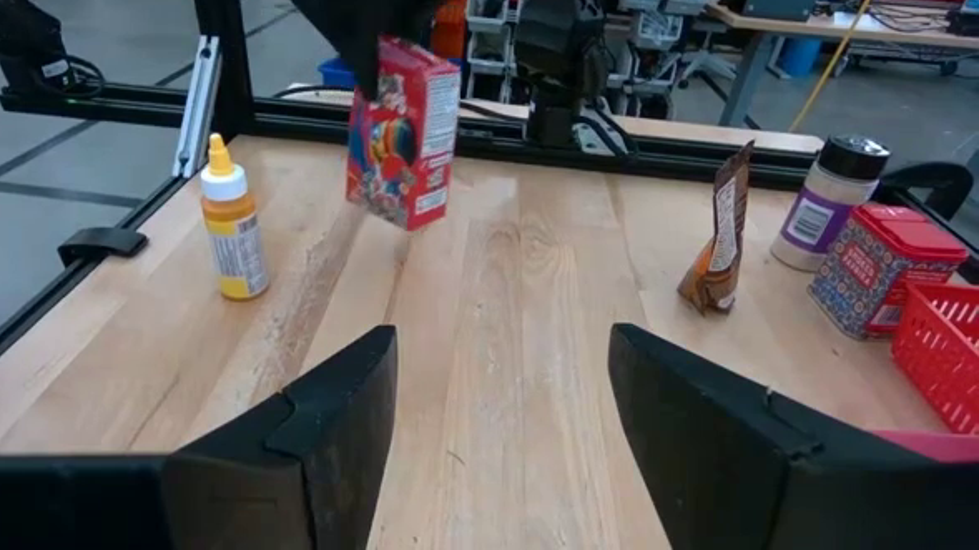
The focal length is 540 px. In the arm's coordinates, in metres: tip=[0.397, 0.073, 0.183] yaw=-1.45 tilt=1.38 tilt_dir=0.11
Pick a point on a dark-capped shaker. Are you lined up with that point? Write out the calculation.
Dark-capped shaker: pixel (825, 200)
Where the gripper would land if lowered straight down: below the image
Error right in the image ≈ 0.298 m
Error up in the image ≈ 0.309 m
Image right, in the arm's axes = (cos(yaw), sin(yaw)) = (cos(-1.45), sin(-1.45)) = (0.121, -0.993)
Image up, in the arm's axes = (-sin(yaw), cos(yaw)) = (0.993, 0.121)
Move = error right × image right + error up × image up = 0.298 × (0.121, -0.993) + 0.309 × (0.993, 0.121) = (0.343, -0.259) m
New position = tip + move = (0.397, 0.073) + (0.343, -0.259) = (0.740, -0.186) m
Distance to move = √(0.343² + (-0.259)²) = 0.430 m
Lined up (within 0.02 m)? 0.430 ≥ 0.02, so no
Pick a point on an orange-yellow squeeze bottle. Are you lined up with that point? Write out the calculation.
Orange-yellow squeeze bottle: pixel (233, 226)
Where the gripper would land if lowered straight down: below the image
Error right in the image ≈ -0.148 m
Error up in the image ≈ 0.226 m
Image right, in the arm's axes = (cos(yaw), sin(yaw)) = (cos(-1.45), sin(-1.45)) = (0.121, -0.993)
Image up, in the arm's axes = (-sin(yaw), cos(yaw)) = (0.993, 0.121)
Move = error right × image right + error up × image up = -0.148 × (0.121, -0.993) + 0.226 × (0.993, 0.121) = (0.207, 0.174) m
New position = tip + move = (0.397, 0.073) + (0.207, 0.174) = (0.604, 0.247) m
Distance to move = √(0.207² + 0.174²) = 0.270 m
Lined up (within 0.02 m)? 0.270 ≥ 0.02, so no
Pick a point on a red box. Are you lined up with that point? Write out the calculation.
Red box: pixel (401, 132)
Where the gripper would land if lowered straight down: below the image
Error right in the image ≈ -0.042 m
Error up in the image ≈ 0.283 m
Image right, in the arm's axes = (cos(yaw), sin(yaw)) = (cos(-1.45), sin(-1.45)) = (0.121, -0.993)
Image up, in the arm's axes = (-sin(yaw), cos(yaw)) = (0.993, 0.121)
Move = error right × image right + error up × image up = -0.042 × (0.121, -0.993) + 0.283 × (0.993, 0.121) = (0.276, 0.076) m
New position = tip + move = (0.397, 0.073) + (0.276, 0.076) = (0.673, 0.149) m
Distance to move = √(0.276² + 0.076²) = 0.286 m
Lined up (within 0.02 m)? 0.286 ≥ 0.02, so no
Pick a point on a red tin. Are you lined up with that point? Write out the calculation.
Red tin: pixel (883, 268)
Where the gripper would land if lowered straight down: below the image
Error right in the image ≈ 0.297 m
Error up in the image ≈ 0.229 m
Image right, in the arm's axes = (cos(yaw), sin(yaw)) = (cos(-1.45), sin(-1.45)) = (0.121, -0.993)
Image up, in the arm's axes = (-sin(yaw), cos(yaw)) = (0.993, 0.121)
Move = error right × image right + error up × image up = 0.297 × (0.121, -0.993) + 0.229 × (0.993, 0.121) = (0.263, -0.267) m
New position = tip + move = (0.397, 0.073) + (0.263, -0.267) = (0.660, -0.194) m
Distance to move = √(0.263² + (-0.267)²) = 0.375 m
Lined up (within 0.02 m)? 0.375 ≥ 0.02, so no
